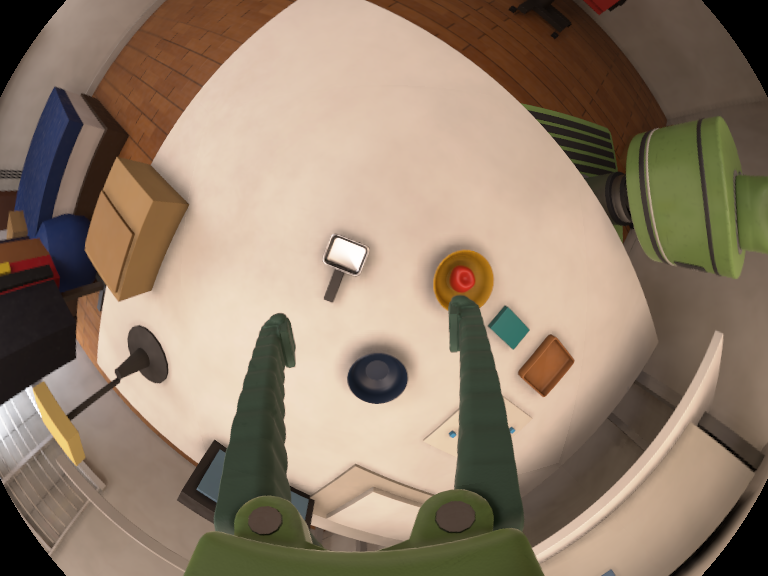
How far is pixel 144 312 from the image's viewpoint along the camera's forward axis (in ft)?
1.559

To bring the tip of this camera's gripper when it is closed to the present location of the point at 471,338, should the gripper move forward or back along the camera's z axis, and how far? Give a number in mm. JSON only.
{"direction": "back", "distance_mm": 84}

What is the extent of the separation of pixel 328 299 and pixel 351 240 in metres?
0.119

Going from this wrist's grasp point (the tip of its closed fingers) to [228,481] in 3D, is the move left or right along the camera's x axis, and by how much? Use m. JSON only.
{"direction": "left", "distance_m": 0.035}

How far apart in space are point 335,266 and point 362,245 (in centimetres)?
6.3

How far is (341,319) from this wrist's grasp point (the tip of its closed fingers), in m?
0.283

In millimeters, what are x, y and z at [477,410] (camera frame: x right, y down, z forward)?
(34, 45, 84)

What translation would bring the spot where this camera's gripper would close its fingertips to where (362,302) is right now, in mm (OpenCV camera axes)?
(-29, -6, 267)

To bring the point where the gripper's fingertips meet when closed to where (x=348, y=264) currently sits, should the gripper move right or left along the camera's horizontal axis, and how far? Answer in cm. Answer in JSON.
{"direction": "left", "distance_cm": 5.4}

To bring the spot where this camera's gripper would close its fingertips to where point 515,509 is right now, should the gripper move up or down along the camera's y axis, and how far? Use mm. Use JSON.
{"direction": "down", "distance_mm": 20}

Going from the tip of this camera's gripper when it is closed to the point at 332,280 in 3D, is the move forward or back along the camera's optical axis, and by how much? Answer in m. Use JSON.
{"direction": "forward", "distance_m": 0.241}

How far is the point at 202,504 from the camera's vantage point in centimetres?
36.1

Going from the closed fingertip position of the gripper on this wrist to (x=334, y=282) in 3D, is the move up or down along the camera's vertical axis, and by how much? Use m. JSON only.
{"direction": "up", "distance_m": 0.044}

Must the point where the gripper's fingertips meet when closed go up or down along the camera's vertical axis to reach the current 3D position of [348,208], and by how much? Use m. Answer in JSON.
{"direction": "up", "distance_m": 0.181}

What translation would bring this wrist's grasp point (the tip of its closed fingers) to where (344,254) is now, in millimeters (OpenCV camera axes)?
(-61, -97, 244)

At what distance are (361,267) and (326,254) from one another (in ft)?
0.232

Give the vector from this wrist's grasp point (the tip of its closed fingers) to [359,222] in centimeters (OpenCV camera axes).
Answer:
(-3.3, -15.5, 23.6)

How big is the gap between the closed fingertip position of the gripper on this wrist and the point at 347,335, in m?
0.293

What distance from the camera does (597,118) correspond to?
1064mm

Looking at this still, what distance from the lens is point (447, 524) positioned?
3.9 cm
